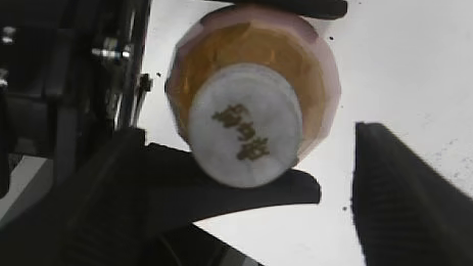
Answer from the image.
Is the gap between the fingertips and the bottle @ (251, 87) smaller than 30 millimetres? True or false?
True.
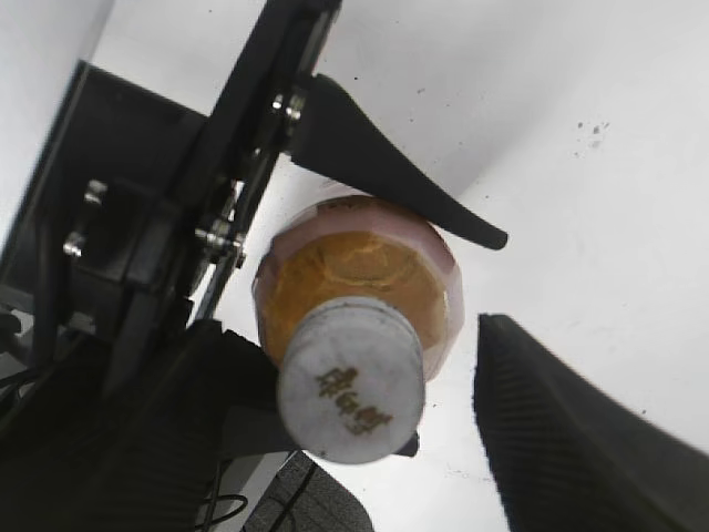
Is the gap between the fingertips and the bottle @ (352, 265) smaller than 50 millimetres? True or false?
True.
